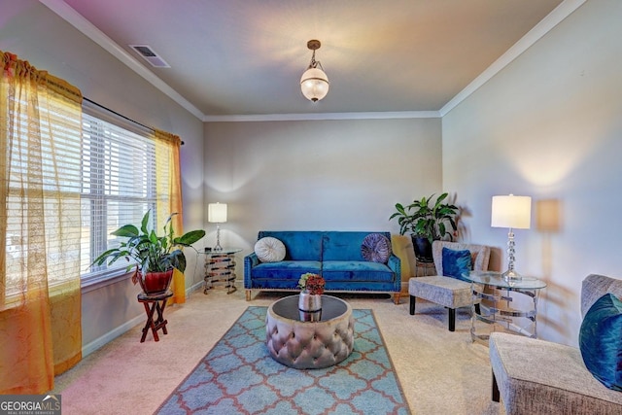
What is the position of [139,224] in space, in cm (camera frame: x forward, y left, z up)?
(337, 204, -20)

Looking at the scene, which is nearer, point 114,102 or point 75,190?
point 75,190

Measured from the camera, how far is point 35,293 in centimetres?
192

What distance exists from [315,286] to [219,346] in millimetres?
1086

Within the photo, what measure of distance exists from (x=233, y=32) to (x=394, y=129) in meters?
3.04

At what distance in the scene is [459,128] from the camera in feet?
13.6

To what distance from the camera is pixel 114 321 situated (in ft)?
9.36

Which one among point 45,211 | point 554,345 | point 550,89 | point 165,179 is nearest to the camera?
point 554,345

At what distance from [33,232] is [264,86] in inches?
111

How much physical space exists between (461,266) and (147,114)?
419 cm

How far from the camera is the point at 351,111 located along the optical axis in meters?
4.66

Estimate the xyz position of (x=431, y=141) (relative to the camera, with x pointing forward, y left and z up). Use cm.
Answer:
(470, -199, 110)

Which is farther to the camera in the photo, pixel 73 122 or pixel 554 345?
pixel 73 122

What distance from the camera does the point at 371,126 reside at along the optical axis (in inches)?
188

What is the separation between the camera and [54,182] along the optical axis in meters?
2.13

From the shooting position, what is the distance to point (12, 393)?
1816mm

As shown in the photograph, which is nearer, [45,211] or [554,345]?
[554,345]

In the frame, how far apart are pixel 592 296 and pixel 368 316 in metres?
2.10

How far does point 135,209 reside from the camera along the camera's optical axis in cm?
328

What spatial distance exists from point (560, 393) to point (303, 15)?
2.93m

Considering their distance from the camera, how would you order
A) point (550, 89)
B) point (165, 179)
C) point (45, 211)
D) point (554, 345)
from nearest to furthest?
point (554, 345) → point (45, 211) → point (550, 89) → point (165, 179)

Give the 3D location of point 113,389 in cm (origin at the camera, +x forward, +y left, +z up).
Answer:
(202, 141, -130)

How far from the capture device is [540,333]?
2.60 meters
